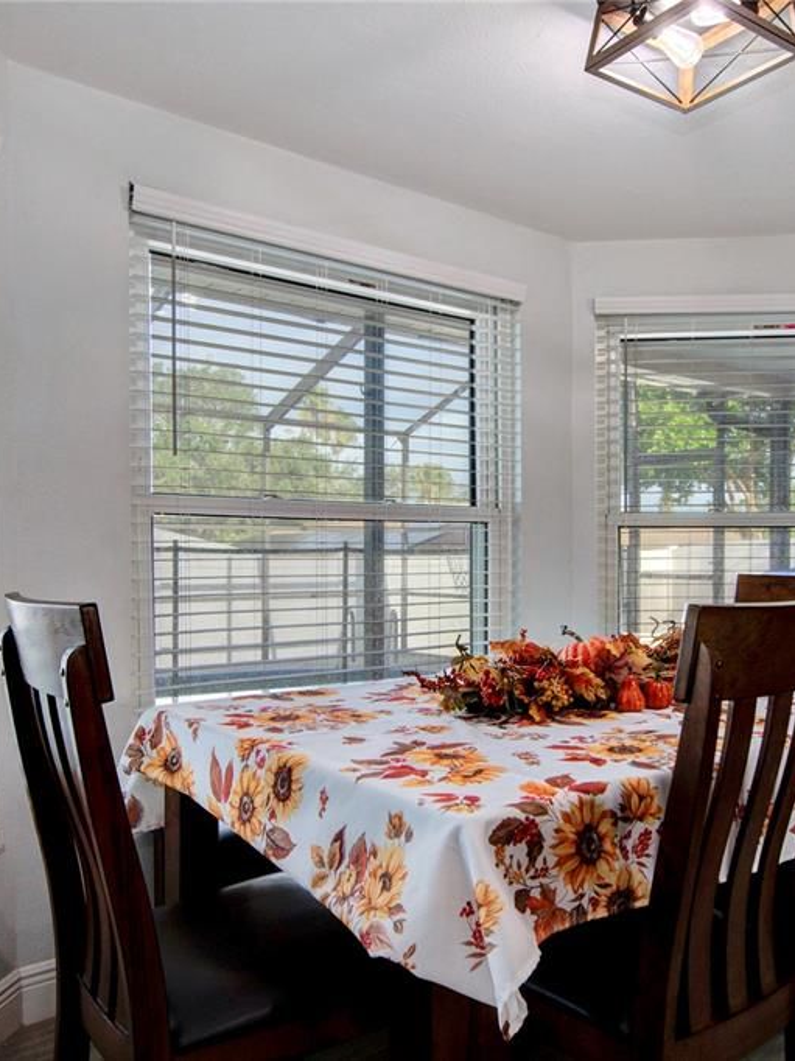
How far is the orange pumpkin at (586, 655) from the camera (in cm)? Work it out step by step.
Edges: (560, 653), (607, 653)
True span ≈ 10.4 cm
Span in the image = 607 − 560 = 47 px
Focal length ≈ 900 px
Depth = focal length × true span ÷ span in the image = 900 × 10.4 ÷ 47 = 199.1 cm
